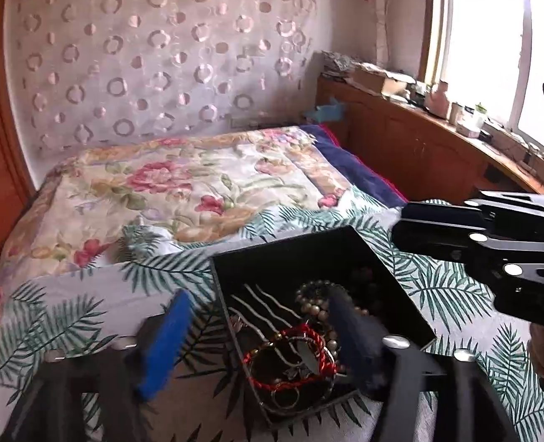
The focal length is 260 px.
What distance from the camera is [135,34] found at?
3.963 ft

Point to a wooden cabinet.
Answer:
[407, 139]

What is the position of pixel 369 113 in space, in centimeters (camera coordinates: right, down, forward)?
(66.4, -72.6, 155.5)

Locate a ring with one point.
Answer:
[286,398]

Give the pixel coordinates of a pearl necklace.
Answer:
[319, 306]

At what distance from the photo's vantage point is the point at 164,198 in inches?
31.69

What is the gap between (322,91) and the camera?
1935mm

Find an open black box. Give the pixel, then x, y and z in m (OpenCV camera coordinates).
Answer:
(323, 251), at (0.045, 0.027, 0.220)

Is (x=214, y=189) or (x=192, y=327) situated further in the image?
(x=214, y=189)

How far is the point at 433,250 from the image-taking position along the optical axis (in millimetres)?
109

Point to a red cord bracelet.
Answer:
(290,356)

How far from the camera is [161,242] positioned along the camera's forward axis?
0.556 meters

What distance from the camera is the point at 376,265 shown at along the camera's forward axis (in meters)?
0.194

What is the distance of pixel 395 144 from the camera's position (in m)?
1.424

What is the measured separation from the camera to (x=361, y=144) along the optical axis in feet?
5.583

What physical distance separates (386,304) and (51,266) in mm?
718

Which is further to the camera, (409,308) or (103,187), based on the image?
(103,187)

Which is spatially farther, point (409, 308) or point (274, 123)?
point (274, 123)

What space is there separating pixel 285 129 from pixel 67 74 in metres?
1.579

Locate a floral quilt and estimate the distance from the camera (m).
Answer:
(185, 185), 0.881 m

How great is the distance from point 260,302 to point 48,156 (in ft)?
7.047

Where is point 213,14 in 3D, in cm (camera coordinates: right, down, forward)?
(-38.8, -144.6, 132.9)

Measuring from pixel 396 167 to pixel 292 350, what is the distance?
1563 millimetres
